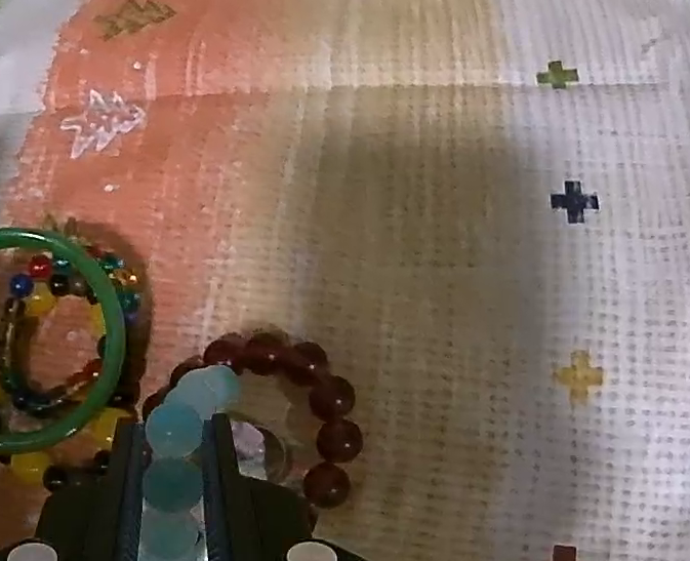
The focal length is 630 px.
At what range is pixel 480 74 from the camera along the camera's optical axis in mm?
232

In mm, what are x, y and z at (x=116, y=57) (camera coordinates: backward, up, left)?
(-275, 108, 105)

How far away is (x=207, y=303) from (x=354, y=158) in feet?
0.242

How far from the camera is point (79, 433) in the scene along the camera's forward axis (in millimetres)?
193

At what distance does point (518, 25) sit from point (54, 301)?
8.52 inches

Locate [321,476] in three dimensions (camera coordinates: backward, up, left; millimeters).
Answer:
(-178, -56, 5)

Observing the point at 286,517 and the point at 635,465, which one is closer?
the point at 286,517

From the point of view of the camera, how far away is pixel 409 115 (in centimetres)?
23.0

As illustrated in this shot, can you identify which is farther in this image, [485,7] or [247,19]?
[247,19]

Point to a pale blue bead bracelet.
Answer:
(174, 481)

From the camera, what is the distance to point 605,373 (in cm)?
17.8

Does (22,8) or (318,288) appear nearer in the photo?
(318,288)

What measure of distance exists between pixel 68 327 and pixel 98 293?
2.3 centimetres

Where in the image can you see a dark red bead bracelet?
(328, 399)

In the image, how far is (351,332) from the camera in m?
0.197

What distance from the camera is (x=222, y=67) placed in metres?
0.258

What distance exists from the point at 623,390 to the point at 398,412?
7.0 centimetres

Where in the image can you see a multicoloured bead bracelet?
[31,337]

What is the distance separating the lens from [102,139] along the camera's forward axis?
0.254 metres

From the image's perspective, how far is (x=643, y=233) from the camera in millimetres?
193
